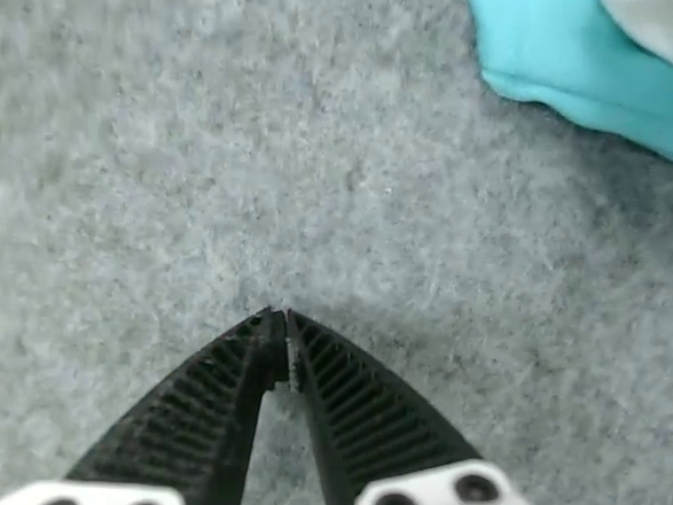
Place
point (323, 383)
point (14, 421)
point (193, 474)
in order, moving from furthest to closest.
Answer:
point (14, 421), point (323, 383), point (193, 474)

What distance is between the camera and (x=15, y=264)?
0.420 ft

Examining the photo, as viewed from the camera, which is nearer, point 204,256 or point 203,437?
point 203,437

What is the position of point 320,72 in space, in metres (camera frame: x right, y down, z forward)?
(-0.004, -0.047, 0.137)

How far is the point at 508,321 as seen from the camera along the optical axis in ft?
0.462

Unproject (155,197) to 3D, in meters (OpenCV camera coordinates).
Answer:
(-0.046, -0.014, 0.132)

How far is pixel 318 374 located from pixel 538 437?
70mm

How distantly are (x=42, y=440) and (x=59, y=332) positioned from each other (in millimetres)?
27

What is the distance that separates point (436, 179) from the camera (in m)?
0.140

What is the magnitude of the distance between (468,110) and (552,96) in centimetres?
2.1

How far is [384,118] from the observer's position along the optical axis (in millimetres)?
139

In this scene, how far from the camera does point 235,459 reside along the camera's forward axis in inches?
3.66

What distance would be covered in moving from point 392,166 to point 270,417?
73 mm

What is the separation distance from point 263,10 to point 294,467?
119 mm

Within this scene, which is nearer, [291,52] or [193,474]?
[193,474]

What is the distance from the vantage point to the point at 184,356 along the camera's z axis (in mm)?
131

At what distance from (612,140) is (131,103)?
0.129 metres

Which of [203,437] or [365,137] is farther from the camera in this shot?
[365,137]

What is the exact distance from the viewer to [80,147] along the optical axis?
13.0cm

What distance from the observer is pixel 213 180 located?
134 millimetres

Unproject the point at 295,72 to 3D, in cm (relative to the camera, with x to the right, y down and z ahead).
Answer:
(-1.1, -4.7, 13.6)

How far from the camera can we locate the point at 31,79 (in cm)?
12.9

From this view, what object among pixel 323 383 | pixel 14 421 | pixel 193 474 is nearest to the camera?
pixel 193 474
